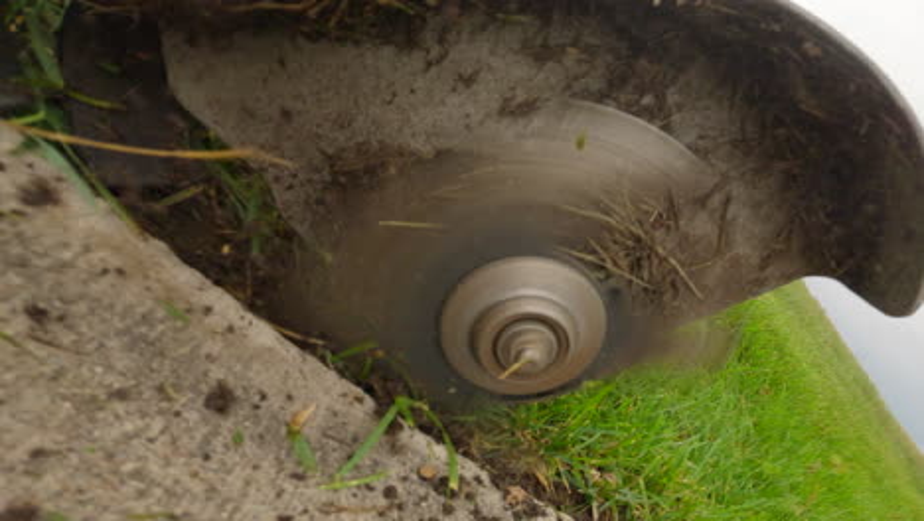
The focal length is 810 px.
> Do you know how wide the grass blade located at (370,441) is?
0.003 meters, roughly.
